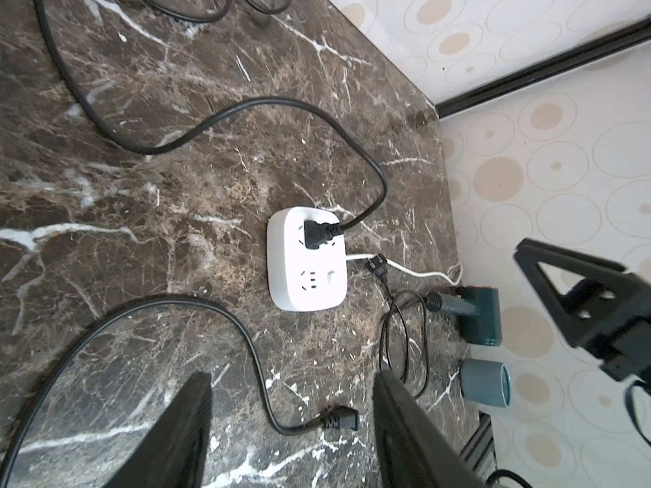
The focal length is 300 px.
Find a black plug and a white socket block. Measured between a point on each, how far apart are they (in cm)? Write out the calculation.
Black plug: pixel (319, 234), depth ≈ 30.2 cm
White socket block: pixel (307, 275), depth ≈ 29.9 cm
Gap in the image plane ≈ 4.0 cm
Depth gap = 30.2 - 29.9 = 0.3 cm
Total distance = √(gap in the image plane² + depth gap²) = √(4.0² + 0.3²) = 4.0 cm
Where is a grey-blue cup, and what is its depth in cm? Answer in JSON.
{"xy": [485, 385], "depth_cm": 58.3}
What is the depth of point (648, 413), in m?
0.55
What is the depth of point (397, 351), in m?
0.46
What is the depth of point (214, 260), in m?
0.26
